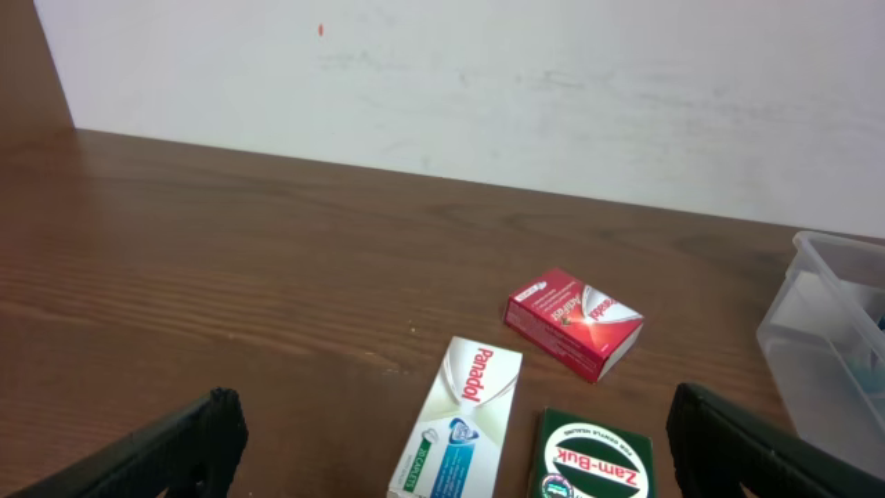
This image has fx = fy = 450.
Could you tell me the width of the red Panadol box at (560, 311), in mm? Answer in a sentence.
The physical width of the red Panadol box at (560, 311) comes out to 88 millimetres.
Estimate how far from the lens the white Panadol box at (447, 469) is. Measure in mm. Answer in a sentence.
From the viewpoint of this photo, the white Panadol box at (447, 469) is 231 millimetres away.
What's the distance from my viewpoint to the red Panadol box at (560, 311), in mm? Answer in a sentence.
The red Panadol box at (560, 311) lies at roughly 346 millimetres from the camera.
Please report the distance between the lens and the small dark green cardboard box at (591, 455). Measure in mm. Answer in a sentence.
From the lens, the small dark green cardboard box at (591, 455) is about 249 millimetres away.
